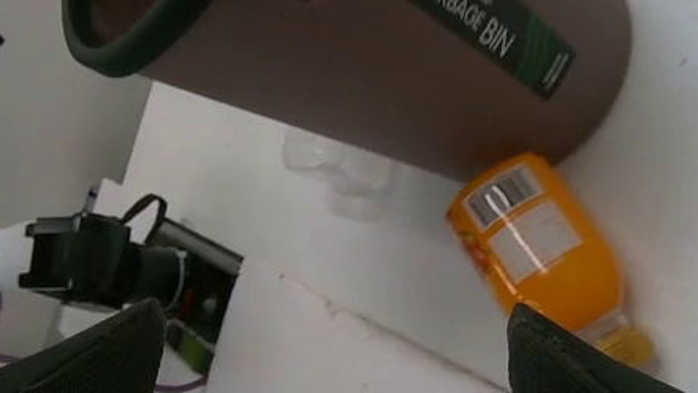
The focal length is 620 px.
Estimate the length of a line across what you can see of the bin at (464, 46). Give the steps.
Real size ≈ 28.4 cm
Opposite edges: (64, 19), (629, 19)
Size in pixels = 629 − 64 = 565 px
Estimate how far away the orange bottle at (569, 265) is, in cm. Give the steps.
Real size ≈ 5.8 cm
Opposite edges: (503, 308), (606, 242)
Size in pixels = √((606 − 503)² + (308 − 242)²) = 122 px
Depth = focal length × real size ÷ size in pixels = 620 × 5.8 ÷ 122 = 29.5 cm
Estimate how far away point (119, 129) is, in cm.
90.1
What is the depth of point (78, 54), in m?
0.243
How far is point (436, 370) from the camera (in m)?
0.398
